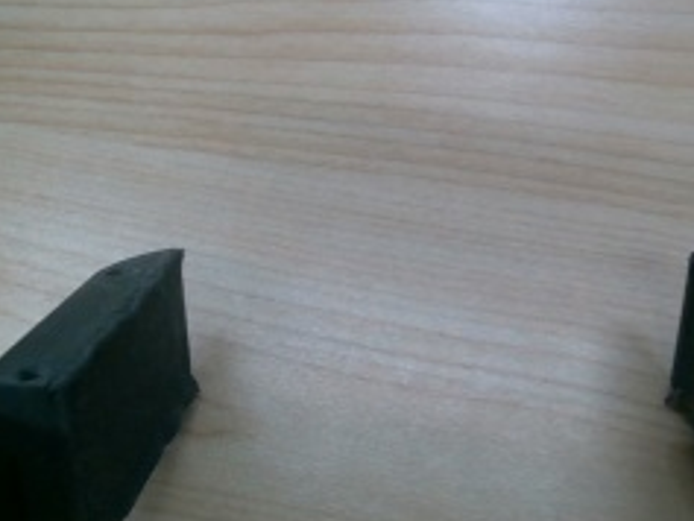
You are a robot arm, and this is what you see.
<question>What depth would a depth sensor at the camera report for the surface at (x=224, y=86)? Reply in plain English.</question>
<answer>The surface at (x=224, y=86) sits about 133 mm away.</answer>
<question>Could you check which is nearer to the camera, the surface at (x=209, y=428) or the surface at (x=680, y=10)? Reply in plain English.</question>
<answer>Going with the surface at (x=209, y=428).</answer>
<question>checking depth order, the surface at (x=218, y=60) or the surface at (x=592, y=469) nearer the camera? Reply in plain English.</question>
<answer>Going with the surface at (x=592, y=469).</answer>
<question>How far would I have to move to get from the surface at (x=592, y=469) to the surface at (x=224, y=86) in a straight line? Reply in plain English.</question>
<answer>100 mm or so.</answer>
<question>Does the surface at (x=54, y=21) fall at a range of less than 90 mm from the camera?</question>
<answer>no</answer>
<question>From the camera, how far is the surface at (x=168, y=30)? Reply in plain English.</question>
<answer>141 mm or so.</answer>
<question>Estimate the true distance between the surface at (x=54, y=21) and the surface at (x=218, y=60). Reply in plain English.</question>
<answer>Just about 40 mm.</answer>
